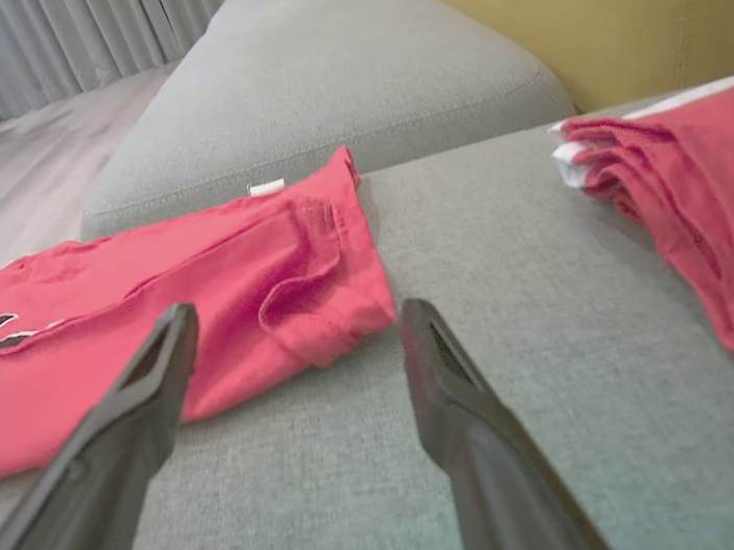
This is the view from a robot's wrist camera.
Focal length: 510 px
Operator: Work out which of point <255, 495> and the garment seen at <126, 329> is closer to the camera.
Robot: Point <255, 495>, by the look of it.
